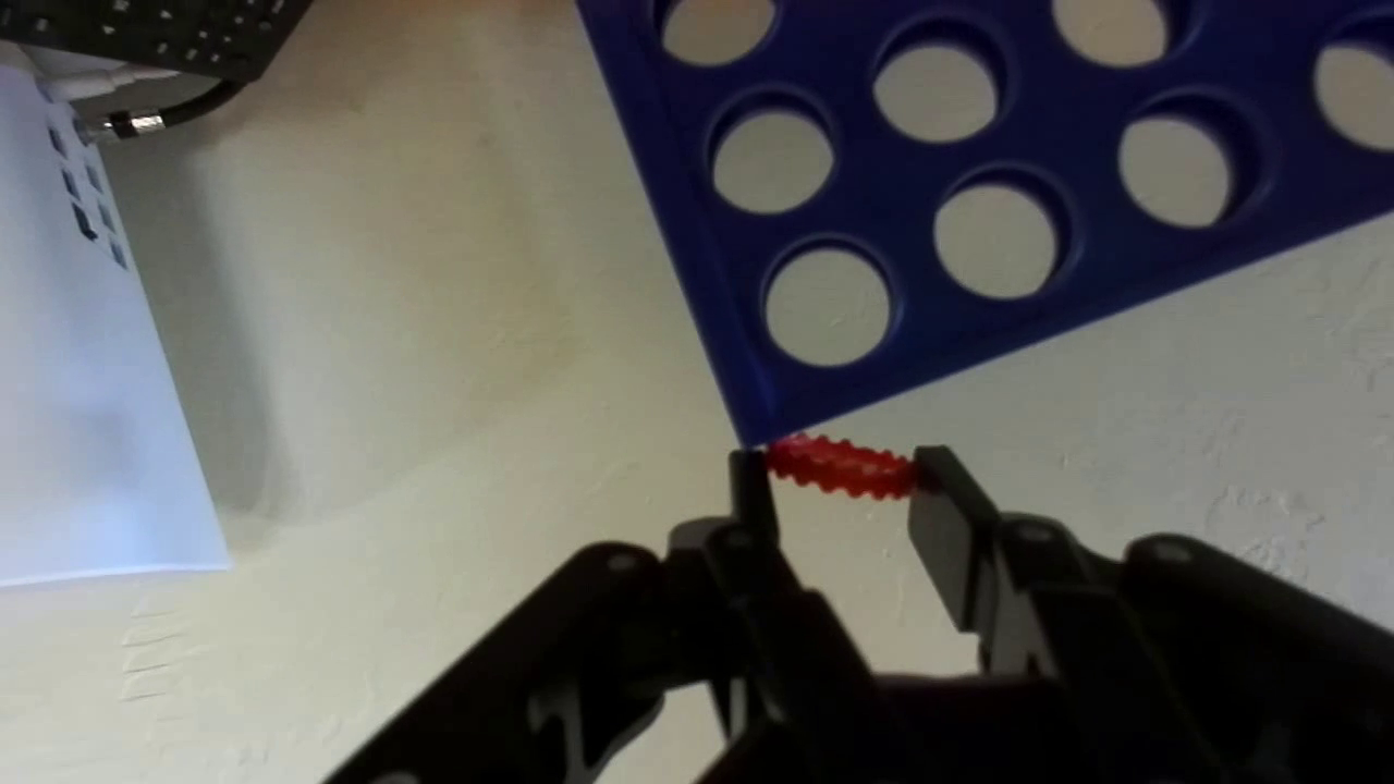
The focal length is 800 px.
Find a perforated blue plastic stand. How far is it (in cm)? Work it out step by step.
Position in the image: (1232, 77)
Endpoints: (659, 222), (1354, 222)
Apparent size = 1354 - 659 = 695 px
True size ≈ 12.7 cm
Distance = focal length * true size / apparent size = 800 * 12.7 / 695 = 14.6 cm
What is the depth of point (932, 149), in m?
0.15
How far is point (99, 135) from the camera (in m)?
0.33
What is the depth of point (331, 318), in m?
0.37
